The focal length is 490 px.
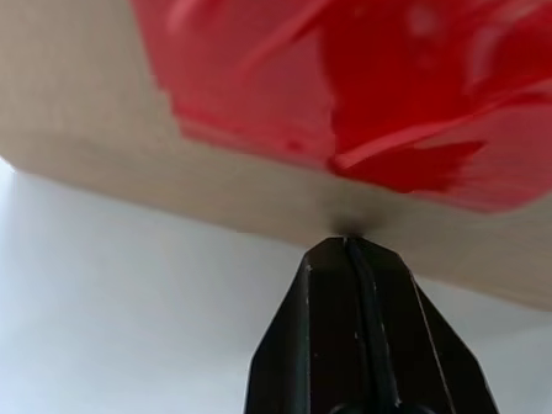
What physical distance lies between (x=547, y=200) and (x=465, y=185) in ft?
0.04

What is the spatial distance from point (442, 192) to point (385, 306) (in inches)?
0.72

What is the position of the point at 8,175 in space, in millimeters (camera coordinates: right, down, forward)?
(-66, -8, 124)

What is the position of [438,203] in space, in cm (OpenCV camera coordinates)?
(2.4, 0.0, 7.2)

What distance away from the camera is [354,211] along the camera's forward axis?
8.3 centimetres

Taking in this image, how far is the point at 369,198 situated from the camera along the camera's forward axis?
0.08 metres

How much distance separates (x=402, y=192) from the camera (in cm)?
7.2

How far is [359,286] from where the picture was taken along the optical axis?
0.07m

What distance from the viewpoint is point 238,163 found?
0.08 m

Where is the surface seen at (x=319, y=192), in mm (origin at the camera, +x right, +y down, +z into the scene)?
(7, -2, 79)

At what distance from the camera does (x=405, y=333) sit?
0.206 feet

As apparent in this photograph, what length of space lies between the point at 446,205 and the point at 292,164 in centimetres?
2.4

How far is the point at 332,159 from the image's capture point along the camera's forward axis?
6.8 cm

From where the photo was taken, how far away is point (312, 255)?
0.244ft

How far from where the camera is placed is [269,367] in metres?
0.06

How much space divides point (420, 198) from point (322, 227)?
2.5 centimetres

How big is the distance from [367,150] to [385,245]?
3.5cm
